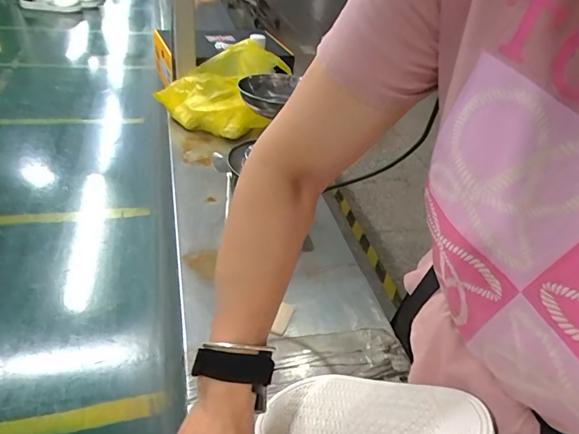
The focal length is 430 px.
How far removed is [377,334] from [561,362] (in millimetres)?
326

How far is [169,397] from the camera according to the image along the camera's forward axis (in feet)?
1.537

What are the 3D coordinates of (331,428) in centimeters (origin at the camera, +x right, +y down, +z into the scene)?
(3.7, 18.5, 37.2)

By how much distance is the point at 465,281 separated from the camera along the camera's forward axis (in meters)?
0.289

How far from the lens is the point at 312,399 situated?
1.334 feet

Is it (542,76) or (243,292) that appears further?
(243,292)

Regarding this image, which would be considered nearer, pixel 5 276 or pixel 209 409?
pixel 209 409

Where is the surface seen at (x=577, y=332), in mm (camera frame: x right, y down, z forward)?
(153, 61, 226)

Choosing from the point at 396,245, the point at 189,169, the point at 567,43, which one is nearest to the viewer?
the point at 567,43

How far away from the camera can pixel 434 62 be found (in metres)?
0.268

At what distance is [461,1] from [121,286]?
533mm

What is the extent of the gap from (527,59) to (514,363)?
186 millimetres

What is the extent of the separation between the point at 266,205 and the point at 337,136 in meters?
0.081

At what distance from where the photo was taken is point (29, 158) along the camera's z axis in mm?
862

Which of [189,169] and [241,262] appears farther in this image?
[189,169]

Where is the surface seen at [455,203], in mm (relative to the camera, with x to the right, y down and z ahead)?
(105, -9, 270)

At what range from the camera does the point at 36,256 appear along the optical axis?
0.638 m

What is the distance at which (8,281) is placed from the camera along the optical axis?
1.937 feet

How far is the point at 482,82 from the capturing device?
23.1 cm

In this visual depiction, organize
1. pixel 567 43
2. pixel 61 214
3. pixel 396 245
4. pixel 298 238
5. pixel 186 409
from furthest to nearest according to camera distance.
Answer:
pixel 396 245
pixel 61 214
pixel 186 409
pixel 298 238
pixel 567 43

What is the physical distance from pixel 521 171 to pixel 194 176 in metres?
0.677

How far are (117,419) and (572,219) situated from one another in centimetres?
45.4

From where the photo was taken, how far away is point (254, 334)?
33.4 cm
